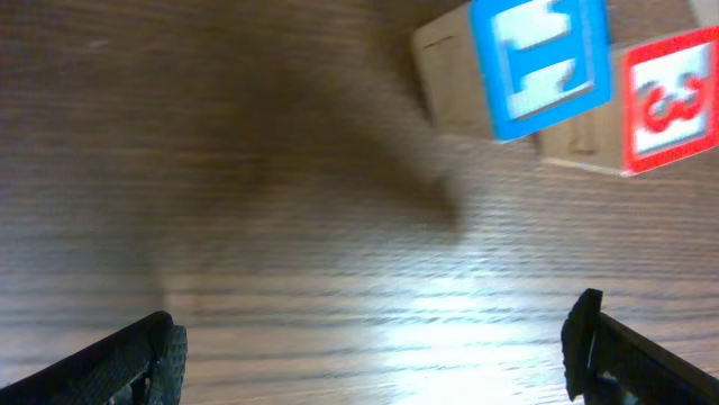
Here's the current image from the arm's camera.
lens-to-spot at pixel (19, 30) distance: 3.1 in
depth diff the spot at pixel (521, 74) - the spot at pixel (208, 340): -1.2 in
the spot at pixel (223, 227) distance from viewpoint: 3.9 in
